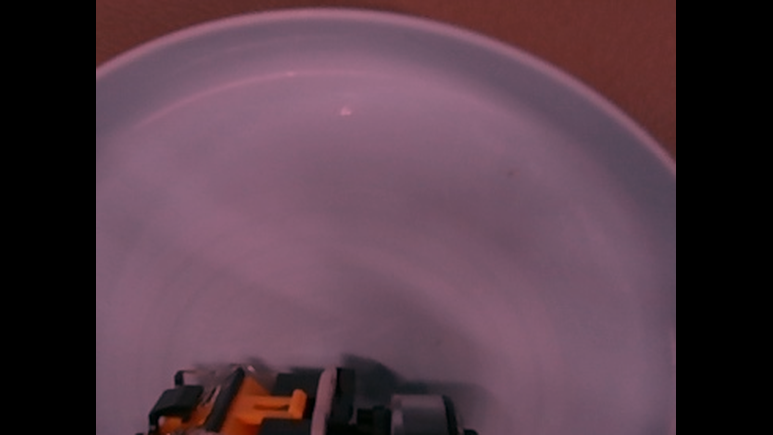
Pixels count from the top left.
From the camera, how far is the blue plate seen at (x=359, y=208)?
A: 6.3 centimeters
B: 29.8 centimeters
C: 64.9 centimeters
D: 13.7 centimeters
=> D
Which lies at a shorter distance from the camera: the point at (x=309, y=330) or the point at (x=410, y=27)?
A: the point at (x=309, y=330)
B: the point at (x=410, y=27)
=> B
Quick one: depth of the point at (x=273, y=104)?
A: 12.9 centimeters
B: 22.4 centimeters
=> A
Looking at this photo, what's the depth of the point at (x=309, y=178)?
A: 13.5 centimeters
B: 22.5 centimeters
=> A
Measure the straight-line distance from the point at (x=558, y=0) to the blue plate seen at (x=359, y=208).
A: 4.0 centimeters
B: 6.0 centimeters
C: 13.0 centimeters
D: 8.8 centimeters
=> B
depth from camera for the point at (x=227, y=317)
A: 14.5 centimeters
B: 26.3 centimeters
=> A
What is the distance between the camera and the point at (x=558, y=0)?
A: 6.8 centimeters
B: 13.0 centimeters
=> B
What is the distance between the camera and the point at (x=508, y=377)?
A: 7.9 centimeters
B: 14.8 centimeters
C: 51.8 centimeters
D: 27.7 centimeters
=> B
